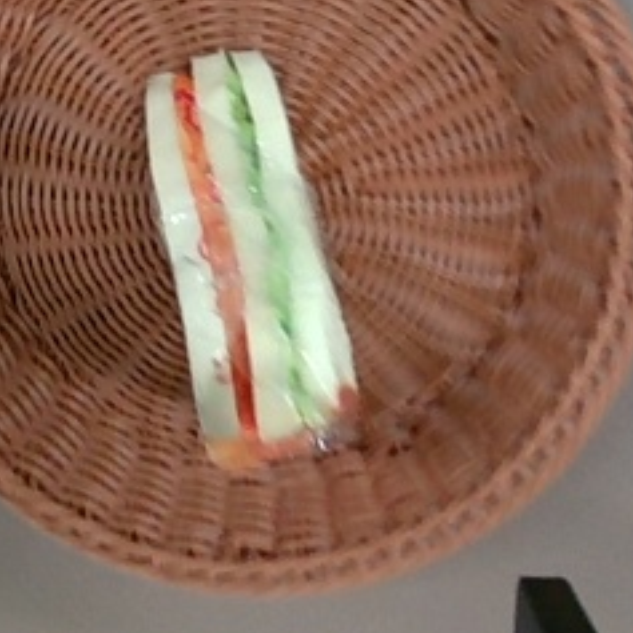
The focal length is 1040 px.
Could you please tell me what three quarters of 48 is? Three quarters of 48 is 36.
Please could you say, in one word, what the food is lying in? Basket
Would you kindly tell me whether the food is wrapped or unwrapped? Wrapped in clear plastic
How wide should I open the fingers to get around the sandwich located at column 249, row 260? roughly 4.9 cm
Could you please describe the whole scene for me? A wrapped sandwich with white bread and red and green fillings lies in a round, brown woven basket. The basket rests on a plain grey surface, and a dark object, probably part of the gripper, shows at the bottom right corner.
